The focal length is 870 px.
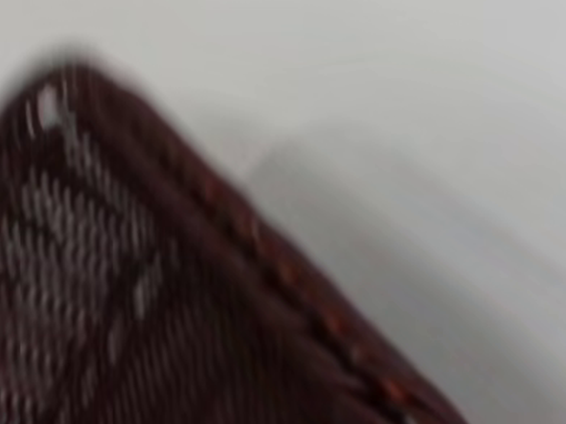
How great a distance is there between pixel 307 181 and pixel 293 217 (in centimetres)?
1.9

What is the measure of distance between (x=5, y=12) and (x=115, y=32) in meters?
0.15

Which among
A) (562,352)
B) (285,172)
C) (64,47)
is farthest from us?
(64,47)

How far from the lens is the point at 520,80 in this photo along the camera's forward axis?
36.5 centimetres

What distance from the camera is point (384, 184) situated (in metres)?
0.38

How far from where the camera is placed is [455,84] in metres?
0.38

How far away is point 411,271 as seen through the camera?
1.139 ft

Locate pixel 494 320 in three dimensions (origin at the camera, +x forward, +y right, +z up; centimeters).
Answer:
(31.7, 7.7, -3.9)

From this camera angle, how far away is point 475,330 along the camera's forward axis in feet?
1.05

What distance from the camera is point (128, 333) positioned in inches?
15.72

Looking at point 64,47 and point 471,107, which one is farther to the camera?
point 64,47

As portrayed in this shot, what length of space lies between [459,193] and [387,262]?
0.134 ft

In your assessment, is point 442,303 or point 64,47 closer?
point 442,303

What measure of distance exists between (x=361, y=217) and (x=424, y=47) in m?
0.09

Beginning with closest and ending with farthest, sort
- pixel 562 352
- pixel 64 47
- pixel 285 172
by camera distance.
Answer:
1. pixel 562 352
2. pixel 285 172
3. pixel 64 47

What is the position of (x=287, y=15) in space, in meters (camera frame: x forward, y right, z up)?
(0.474, 0.002, 0.107)

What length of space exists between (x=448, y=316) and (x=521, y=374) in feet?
0.12

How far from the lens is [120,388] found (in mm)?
392

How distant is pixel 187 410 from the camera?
367 mm

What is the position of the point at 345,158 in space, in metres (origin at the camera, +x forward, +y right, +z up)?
(0.398, 0.028, 0.024)

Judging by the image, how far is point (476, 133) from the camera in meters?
0.36

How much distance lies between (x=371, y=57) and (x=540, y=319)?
0.549 feet
